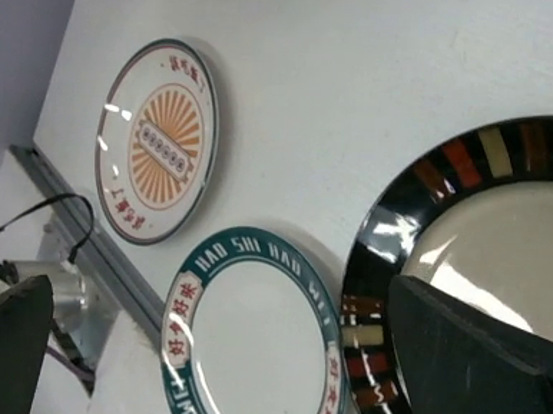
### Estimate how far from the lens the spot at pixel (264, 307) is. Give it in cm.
44.0 centimetres, roughly.

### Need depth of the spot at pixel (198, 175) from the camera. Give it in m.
Roughly 0.498 metres.

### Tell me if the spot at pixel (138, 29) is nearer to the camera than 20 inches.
No.

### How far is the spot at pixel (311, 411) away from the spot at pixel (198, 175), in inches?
8.6 inches

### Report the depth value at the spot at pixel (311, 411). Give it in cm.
About 39.9 centimetres from the camera.

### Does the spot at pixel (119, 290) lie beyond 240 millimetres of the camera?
Yes.

